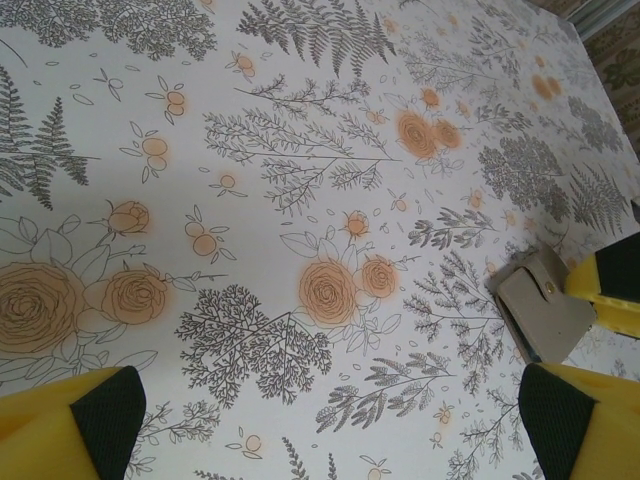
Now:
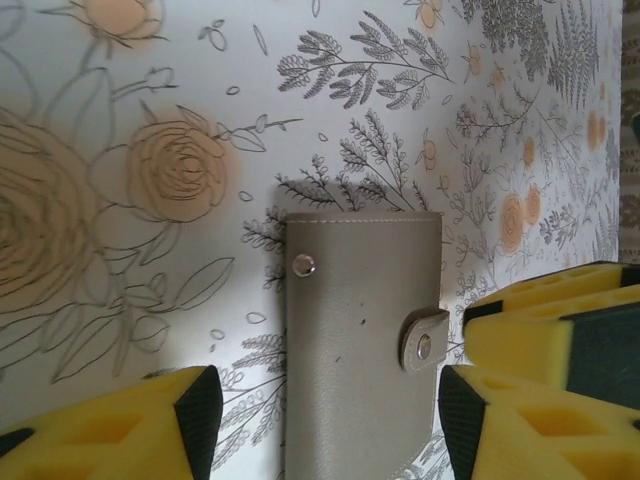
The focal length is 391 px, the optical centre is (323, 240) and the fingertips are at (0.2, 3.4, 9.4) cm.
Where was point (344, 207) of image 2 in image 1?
[447, 296]
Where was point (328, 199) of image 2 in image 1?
[438, 291]
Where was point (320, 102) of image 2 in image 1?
[427, 248]
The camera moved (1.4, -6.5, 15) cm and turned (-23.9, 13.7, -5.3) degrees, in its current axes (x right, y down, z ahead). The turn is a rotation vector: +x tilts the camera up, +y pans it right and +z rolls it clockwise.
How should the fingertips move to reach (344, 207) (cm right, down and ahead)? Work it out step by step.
Same point in image 1: (447, 296)
Lens distortion: small
Without the rotation = (447, 296) rotated by (23.9, -13.7, 5.3) degrees = (352, 137)
Parallax in y = 137 − 207 = -70 px
Pixels from centre = 137 − 240 = -103 px
Depth = (focal length × move down − pixels from centre × move ahead) / parallax = (391 × (-6.5) − (-103) × 15) / (-70) = (-2541.5 − (-1545)) / (-70) = -996.5 / (-70) = 14.2 cm
Right of the camera = (x − centre x) × depth / focal length = (344 − 323) × 14.2 / 391 = 0.8 cm
Down from the camera = (y − centre y) × depth / focal length = (207 − 240) × 14.2 / 391 = -1.2 cm
From the fingertips = (right, down, depth) − fingertips = (0.8, -1.2, 14.2) − (0.2, 3.4, 9.4) = (0.6, -4.6, 4.8) cm
Would the fingertips close on that exact spot? no
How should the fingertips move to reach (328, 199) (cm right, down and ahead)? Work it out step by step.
Same point in image 1: (438, 291)
Lens distortion: small
Without the rotation = (438, 291) rotated by (23.9, -13.7, 5.3) degrees = (345, 131)
Parallax in y = 131 − 199 = -68 px
Pixels from centre = 131 − 240 = -109 px
Depth = (focal length × move down − pixels from centre × move ahead) / parallax = (391 × (-6.5) − (-109) × 15) / (-68) = (-2541.5 − (-1635)) / (-68) = -906.5 / (-68) = 13.3 cm
Right of the camera = (x − centre x) × depth / focal length = (328 − 323) × 13.3 / 391 = 0.2 cm
Down from the camera = (y − centre y) × depth / focal length = (199 − 240) × 13.3 / 391 = -1.4 cm
From the fingertips = (right, down, depth) − fingertips = (0.2, -1.4, 13.3) − (0.2, 3.4, 9.4) = (0.0, -4.8, 3.9) cm
Would the fingertips close on that exact spot? no
